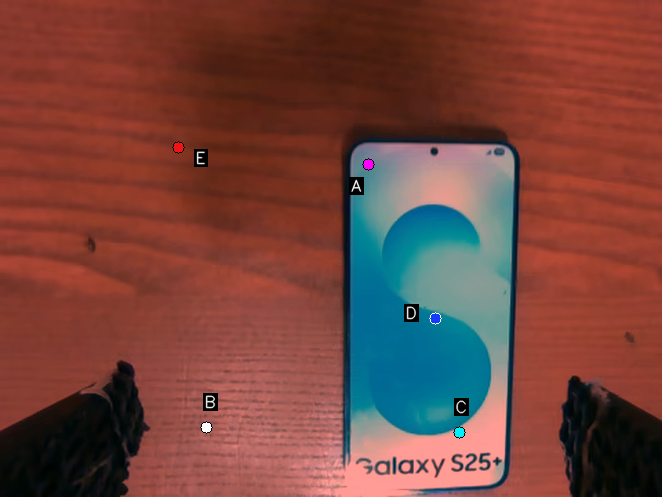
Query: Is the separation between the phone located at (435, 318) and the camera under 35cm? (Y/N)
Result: Y
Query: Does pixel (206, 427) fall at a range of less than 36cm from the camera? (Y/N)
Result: Y
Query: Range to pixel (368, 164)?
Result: 18.7cm
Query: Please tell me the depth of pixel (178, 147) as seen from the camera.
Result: 19.2cm
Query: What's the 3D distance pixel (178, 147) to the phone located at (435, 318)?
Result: 13.1cm
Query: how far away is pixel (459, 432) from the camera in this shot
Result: 19.7cm
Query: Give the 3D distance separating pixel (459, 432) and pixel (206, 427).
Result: 11.3cm
